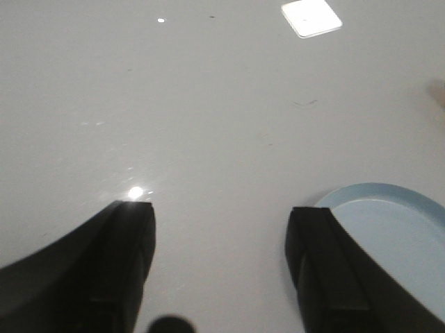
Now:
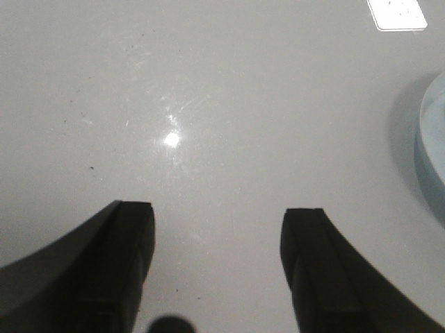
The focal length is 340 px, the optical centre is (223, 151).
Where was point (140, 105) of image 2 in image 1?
hidden
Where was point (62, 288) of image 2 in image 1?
on the gripper
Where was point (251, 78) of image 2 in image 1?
hidden
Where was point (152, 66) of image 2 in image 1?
hidden
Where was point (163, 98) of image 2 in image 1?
hidden
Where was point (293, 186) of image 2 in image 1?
out of view
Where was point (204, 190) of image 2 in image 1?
out of view
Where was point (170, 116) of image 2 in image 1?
hidden
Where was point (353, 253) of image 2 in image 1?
on the gripper
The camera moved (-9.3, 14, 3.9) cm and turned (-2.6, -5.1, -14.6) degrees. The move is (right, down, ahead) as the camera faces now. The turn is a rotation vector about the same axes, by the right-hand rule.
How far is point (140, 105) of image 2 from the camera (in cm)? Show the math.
Same point in image 1: hidden, so can't triangulate
Depth ≈ 31.2 cm
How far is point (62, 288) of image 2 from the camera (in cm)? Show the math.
Same point in image 1: it moves with the camera, so can't triangulate
Depth ≈ 7.1 cm
